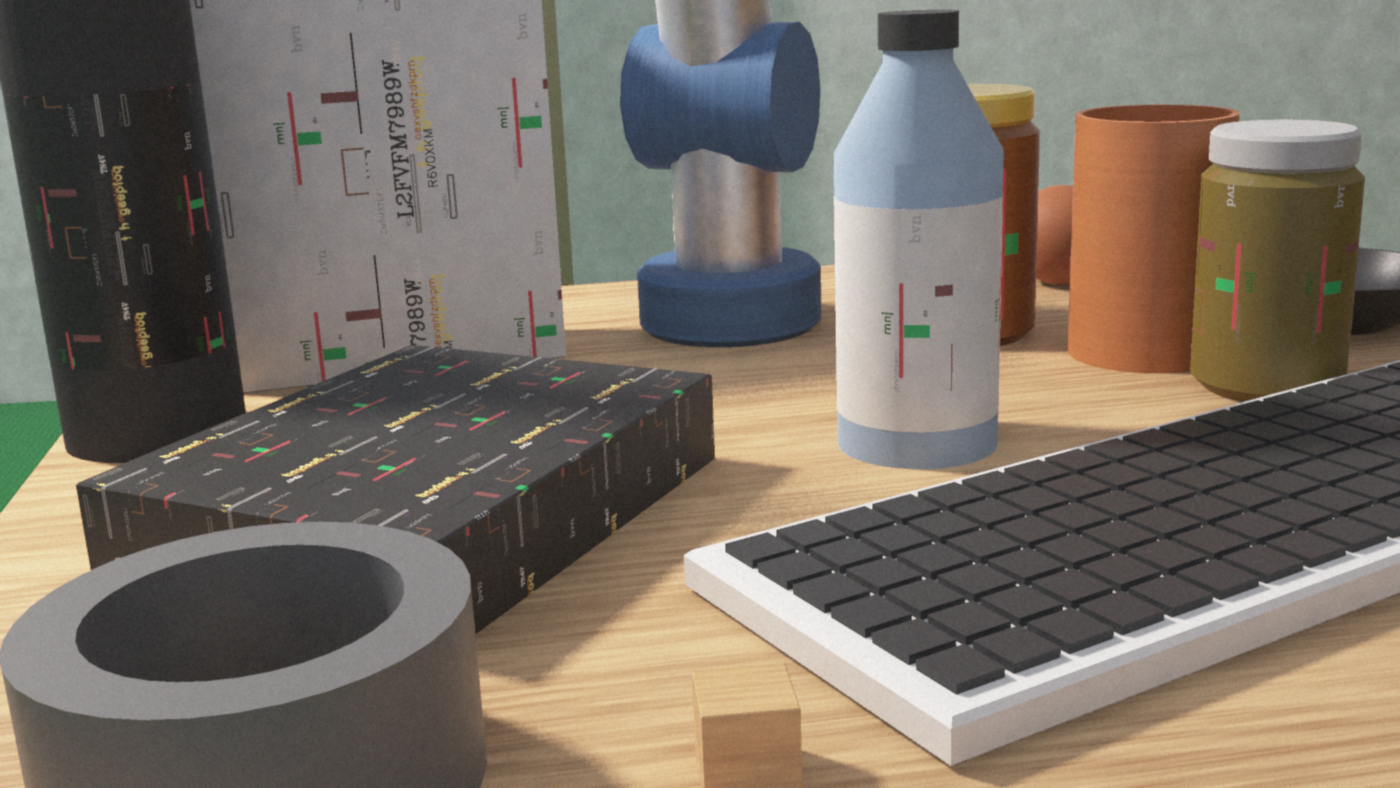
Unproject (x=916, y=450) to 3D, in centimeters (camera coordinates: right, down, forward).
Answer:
(8.3, 2.2, 56.3)

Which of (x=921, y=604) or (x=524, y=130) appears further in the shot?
(x=524, y=130)

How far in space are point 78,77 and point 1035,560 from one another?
0.400m

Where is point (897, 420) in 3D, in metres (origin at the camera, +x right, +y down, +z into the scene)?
(0.075, 0.010, 0.561)

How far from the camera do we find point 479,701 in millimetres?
365

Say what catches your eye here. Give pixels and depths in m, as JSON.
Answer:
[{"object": "bottle", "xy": [918, 258], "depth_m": 0.541}]

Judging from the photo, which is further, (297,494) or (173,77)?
(173,77)

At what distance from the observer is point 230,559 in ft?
1.276

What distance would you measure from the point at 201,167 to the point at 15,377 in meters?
3.751

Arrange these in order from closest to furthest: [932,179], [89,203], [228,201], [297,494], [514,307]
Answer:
[297,494] < [932,179] < [89,203] < [228,201] < [514,307]

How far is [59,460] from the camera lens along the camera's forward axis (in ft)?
2.026

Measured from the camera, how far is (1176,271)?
659 mm

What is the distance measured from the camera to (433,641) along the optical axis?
333 mm

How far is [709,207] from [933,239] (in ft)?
0.733

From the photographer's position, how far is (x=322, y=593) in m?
0.394

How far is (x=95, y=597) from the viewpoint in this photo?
36.3 centimetres

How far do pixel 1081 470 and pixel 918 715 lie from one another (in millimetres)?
171

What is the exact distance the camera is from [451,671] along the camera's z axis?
1.122ft
